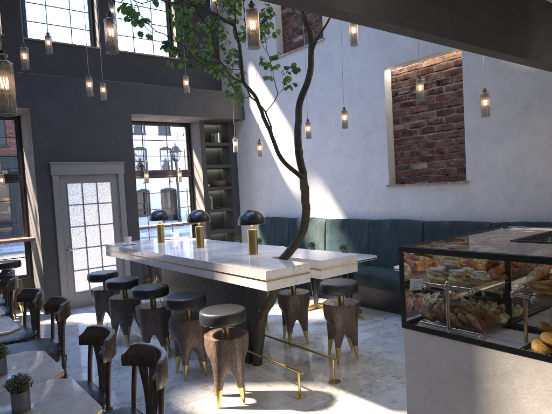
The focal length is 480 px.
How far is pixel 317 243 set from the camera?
7.55m

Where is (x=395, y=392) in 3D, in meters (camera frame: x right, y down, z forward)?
(0.94, 1.42, 3.76)

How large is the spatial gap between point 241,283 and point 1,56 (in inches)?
92.1

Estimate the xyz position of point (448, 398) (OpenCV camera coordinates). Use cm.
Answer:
(88, 96, 245)

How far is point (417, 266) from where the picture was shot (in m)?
2.53

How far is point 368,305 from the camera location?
6.34 m

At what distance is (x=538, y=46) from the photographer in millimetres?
3654

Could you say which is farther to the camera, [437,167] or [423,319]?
[437,167]

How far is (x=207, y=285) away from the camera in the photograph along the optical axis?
5.06 meters

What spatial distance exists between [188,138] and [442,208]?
17.0ft

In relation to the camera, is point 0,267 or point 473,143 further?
point 0,267

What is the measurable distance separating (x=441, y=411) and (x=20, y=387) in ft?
6.65

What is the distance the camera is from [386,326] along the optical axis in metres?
5.49

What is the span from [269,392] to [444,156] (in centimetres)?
378

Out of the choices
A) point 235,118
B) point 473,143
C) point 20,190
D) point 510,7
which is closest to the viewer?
point 510,7

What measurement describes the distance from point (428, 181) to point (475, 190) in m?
0.75

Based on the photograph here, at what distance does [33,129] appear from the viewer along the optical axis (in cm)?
689

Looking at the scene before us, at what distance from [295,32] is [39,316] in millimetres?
6039

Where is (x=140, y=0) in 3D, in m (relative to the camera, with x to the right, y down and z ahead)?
(-2.51, -3.93, 8.88)

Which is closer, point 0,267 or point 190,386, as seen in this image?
point 190,386

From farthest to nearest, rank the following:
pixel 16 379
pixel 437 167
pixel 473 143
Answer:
1. pixel 437 167
2. pixel 473 143
3. pixel 16 379

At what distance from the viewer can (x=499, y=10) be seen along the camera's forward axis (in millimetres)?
3289

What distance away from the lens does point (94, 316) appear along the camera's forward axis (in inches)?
264
